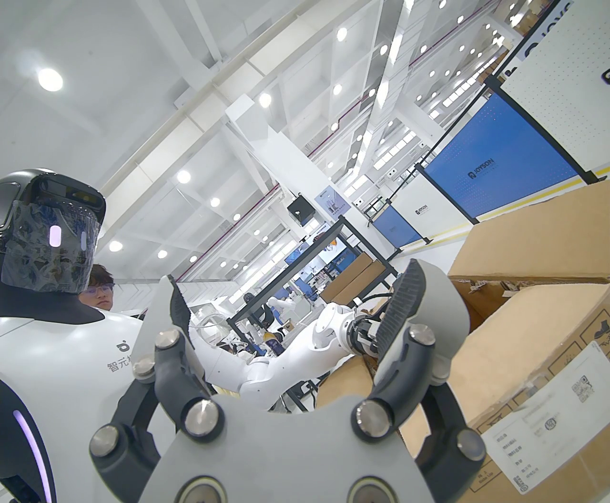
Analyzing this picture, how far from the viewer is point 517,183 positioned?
2.117m

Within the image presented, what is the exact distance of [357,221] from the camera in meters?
4.324

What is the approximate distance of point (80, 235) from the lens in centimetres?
39.9

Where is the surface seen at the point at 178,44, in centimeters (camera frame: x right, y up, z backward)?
(-152.1, 261.1, -269.4)

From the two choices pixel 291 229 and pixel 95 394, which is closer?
pixel 95 394

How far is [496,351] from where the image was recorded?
0.230 meters

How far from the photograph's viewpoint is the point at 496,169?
7.185 feet

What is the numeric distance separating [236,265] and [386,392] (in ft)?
21.264

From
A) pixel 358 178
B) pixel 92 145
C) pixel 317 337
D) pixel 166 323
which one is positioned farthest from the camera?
pixel 358 178

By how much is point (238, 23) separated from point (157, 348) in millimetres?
4422

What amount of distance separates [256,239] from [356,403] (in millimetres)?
6338

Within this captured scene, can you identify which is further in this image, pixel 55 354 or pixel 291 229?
pixel 291 229

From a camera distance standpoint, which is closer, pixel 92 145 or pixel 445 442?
pixel 445 442

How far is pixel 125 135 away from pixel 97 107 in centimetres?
54.4

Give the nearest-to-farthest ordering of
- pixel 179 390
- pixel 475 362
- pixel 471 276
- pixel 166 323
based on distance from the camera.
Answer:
pixel 179 390, pixel 166 323, pixel 475 362, pixel 471 276

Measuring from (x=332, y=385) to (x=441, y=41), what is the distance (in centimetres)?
696.4

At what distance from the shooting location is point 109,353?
340 millimetres

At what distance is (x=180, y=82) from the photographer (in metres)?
3.255

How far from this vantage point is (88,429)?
271 mm

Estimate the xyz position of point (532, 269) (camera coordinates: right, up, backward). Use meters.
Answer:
(0.276, -0.021, -0.259)

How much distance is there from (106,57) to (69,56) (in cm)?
37.7

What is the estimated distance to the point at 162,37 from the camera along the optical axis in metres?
2.515

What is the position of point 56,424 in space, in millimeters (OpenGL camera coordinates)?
(-290, -205, -248)
